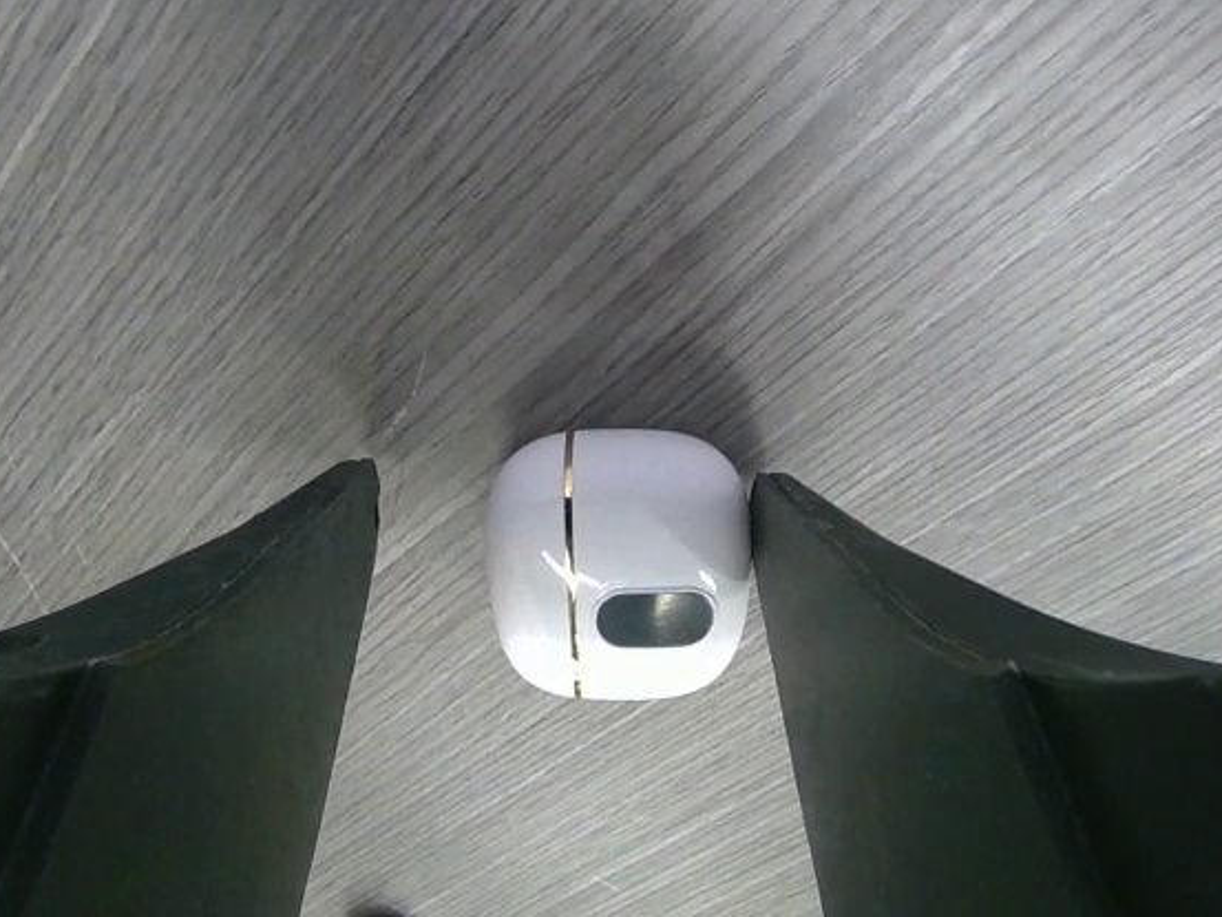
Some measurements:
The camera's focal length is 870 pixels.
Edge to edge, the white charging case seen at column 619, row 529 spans 4.2 cm.
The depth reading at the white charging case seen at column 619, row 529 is 13.4 cm.
